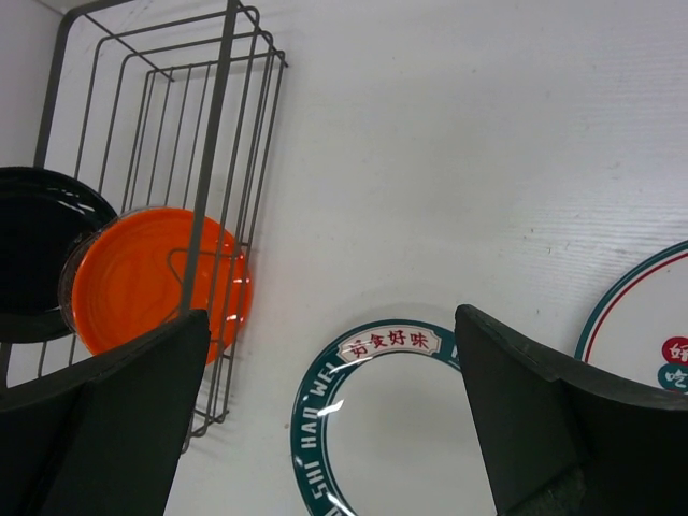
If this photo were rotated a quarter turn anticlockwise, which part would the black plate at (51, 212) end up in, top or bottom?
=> bottom
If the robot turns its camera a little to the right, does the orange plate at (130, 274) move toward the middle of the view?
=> no
